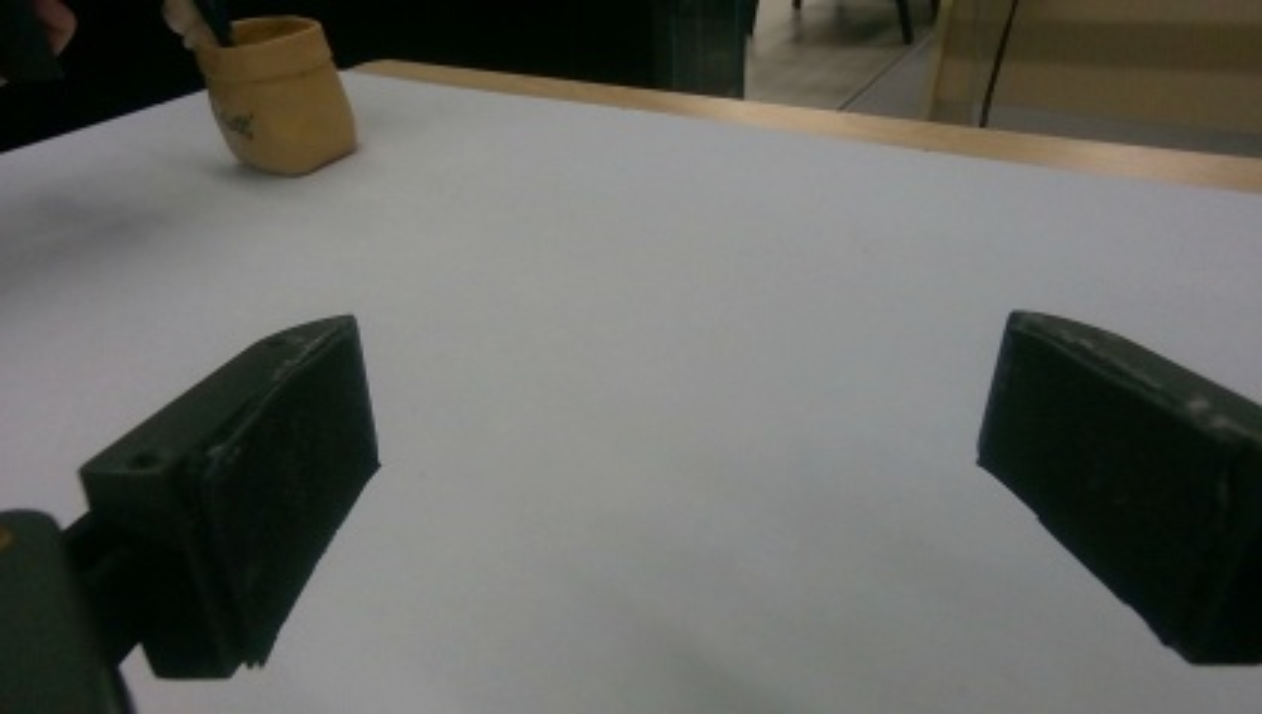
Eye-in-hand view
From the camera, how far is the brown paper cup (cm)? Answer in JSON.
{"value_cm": 37.5}
